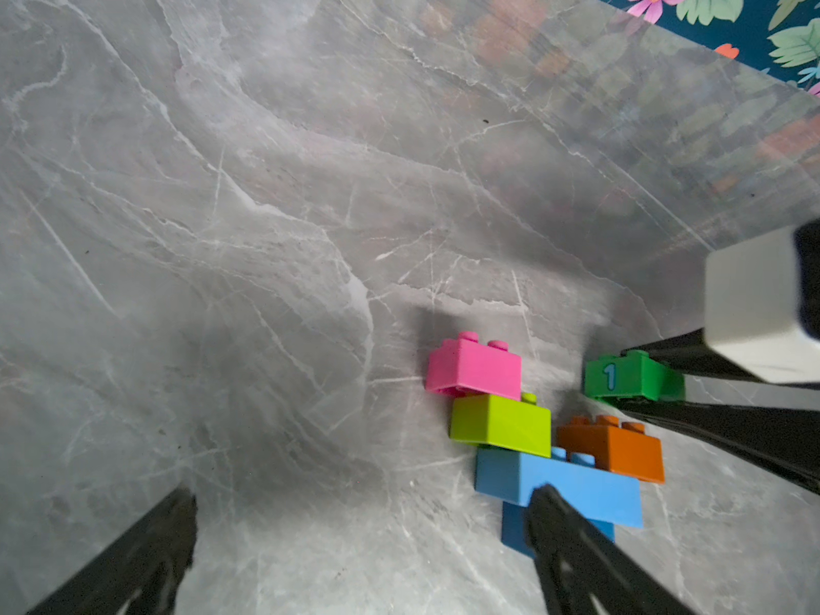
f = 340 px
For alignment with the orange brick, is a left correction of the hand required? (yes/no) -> no
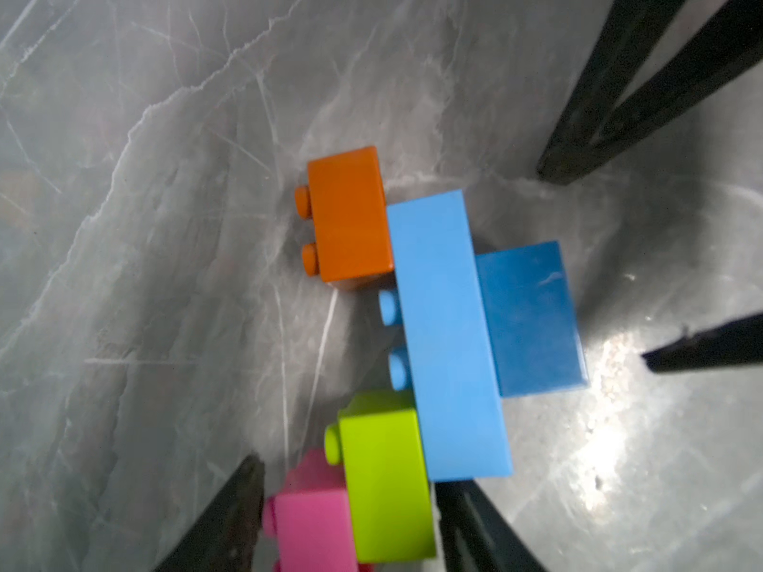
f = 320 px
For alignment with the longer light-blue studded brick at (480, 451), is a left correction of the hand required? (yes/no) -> no
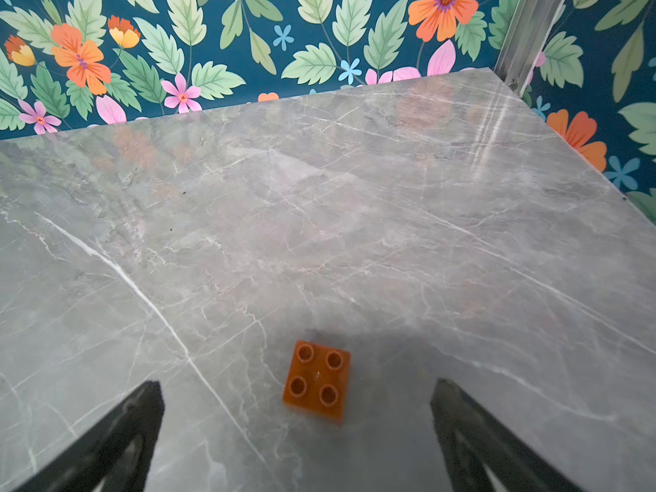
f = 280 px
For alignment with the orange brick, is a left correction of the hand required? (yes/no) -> no
